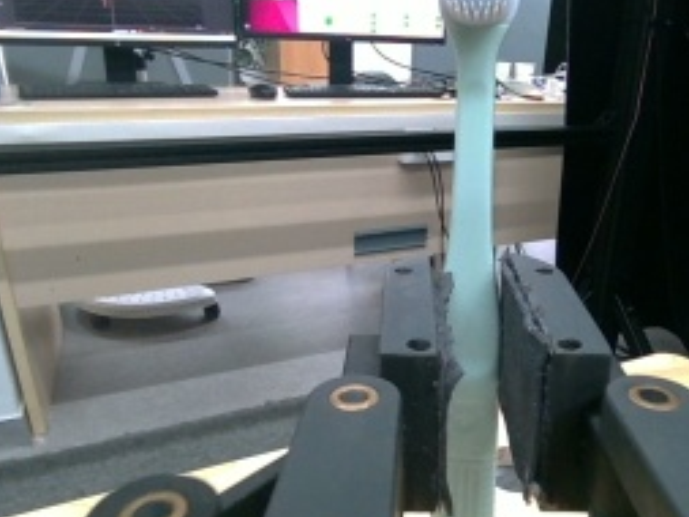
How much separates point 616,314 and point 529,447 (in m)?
1.549

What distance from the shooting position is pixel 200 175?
1.375 meters

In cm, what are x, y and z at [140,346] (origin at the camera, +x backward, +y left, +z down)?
(-184.3, 60.9, 26.8)

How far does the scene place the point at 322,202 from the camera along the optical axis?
4.888 feet

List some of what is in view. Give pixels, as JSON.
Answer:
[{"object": "toothbrush", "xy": [475, 151]}]

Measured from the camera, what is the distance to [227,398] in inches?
61.57

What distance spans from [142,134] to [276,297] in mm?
1159

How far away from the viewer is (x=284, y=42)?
1.789 metres

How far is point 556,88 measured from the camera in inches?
70.27

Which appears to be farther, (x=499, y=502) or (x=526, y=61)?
(x=526, y=61)

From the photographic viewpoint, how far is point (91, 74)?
176.7 cm

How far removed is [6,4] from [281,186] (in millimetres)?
787

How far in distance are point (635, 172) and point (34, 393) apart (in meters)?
1.479

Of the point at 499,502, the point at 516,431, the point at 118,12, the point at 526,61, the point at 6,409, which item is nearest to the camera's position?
the point at 516,431

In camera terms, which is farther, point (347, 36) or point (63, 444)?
point (347, 36)

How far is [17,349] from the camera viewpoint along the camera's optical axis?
4.444 ft

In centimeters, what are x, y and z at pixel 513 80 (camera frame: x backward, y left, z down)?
(-183.1, -53.7, -56.6)

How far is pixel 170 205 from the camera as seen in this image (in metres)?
1.381
